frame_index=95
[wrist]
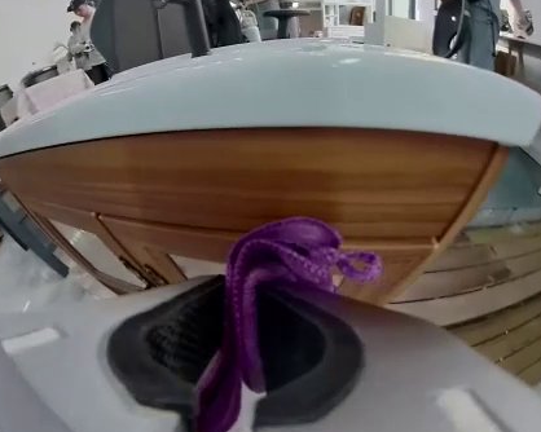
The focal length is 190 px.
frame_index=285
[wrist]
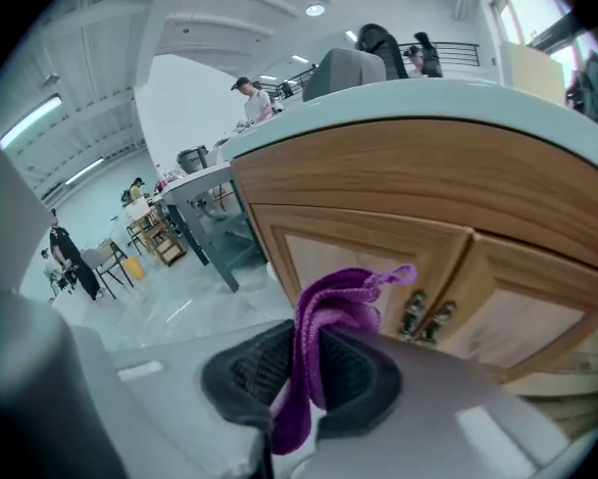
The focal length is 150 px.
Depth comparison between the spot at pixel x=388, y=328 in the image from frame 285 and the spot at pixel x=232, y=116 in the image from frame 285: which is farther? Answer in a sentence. The spot at pixel x=232, y=116 in the image from frame 285 is the more distant one.
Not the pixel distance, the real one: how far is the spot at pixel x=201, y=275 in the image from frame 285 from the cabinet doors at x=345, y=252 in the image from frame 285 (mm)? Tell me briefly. approx 1527 millimeters
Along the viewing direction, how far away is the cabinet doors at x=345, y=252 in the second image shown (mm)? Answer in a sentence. I'd estimate 189 millimeters.
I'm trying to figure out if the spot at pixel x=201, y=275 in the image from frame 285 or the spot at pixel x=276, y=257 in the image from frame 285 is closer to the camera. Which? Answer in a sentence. That would be the spot at pixel x=276, y=257 in the image from frame 285.
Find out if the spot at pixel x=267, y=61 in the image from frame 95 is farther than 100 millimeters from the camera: no
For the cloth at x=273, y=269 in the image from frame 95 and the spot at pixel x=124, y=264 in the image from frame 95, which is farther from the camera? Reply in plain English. Farther: the spot at pixel x=124, y=264 in the image from frame 95
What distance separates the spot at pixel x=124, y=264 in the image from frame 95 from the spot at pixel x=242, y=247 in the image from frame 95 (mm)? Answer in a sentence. It's about 224 millimeters.
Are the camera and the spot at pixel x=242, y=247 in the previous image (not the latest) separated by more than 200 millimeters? no
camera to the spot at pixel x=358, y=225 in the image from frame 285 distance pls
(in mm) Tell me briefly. Maybe 155 millimeters.
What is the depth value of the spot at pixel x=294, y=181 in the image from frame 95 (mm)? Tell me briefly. Approximately 97 millimeters.
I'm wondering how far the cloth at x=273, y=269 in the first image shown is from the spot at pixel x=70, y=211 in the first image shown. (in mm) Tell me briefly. Roughly 227 millimeters in a straight line.
